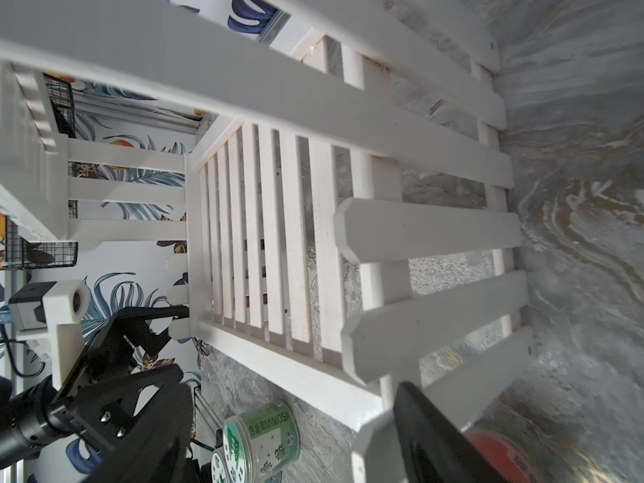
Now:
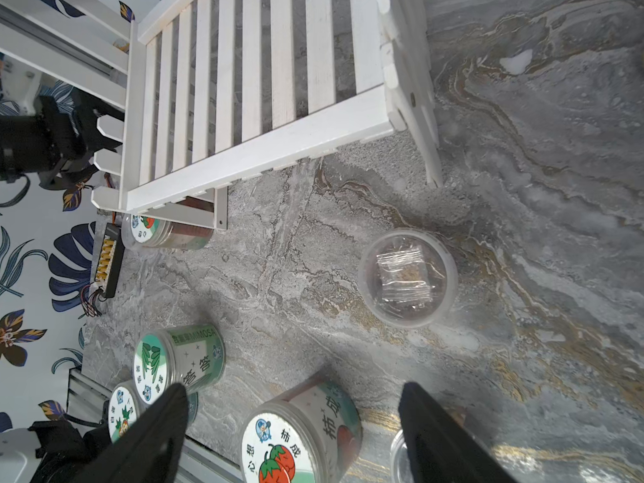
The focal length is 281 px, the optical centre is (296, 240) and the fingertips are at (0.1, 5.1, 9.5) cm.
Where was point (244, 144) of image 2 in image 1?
[268, 351]
